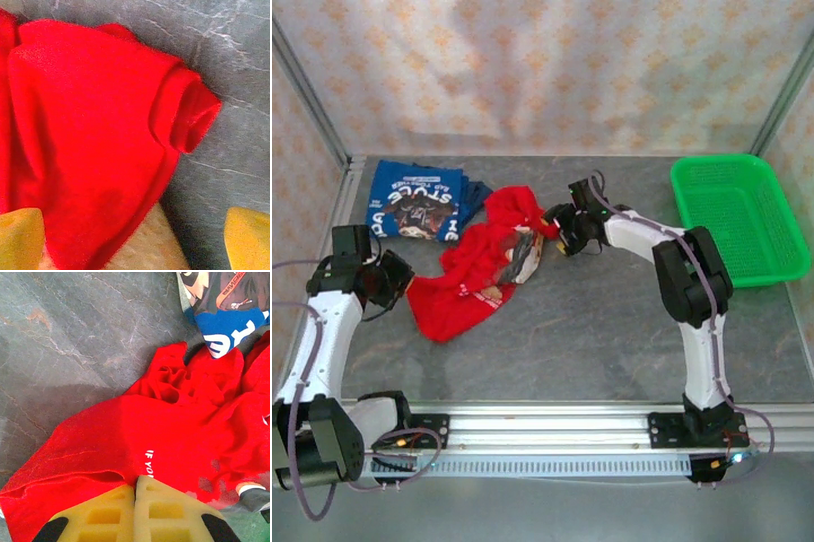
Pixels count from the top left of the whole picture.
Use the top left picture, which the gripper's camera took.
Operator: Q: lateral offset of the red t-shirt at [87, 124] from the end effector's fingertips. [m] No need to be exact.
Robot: 0.02 meters left
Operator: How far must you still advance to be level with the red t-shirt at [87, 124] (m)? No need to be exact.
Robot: 0.04 meters
